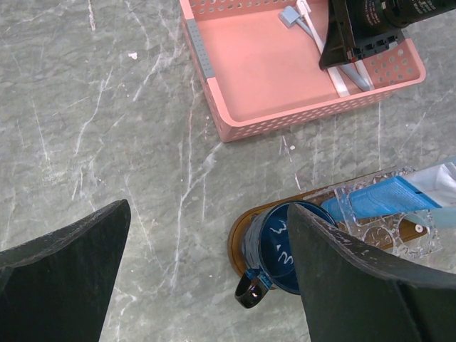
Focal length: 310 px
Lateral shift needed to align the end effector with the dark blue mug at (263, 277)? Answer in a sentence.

I'd say 4.6 centimetres right.

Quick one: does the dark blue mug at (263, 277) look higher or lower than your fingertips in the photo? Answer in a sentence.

In the photo, the dark blue mug at (263, 277) appears lower than the fingertips.

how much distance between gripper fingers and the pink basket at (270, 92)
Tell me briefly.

34.2 centimetres from the fingertips.

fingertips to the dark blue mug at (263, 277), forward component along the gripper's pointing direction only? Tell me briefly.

2.4 centimetres more.

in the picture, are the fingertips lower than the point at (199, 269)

No.

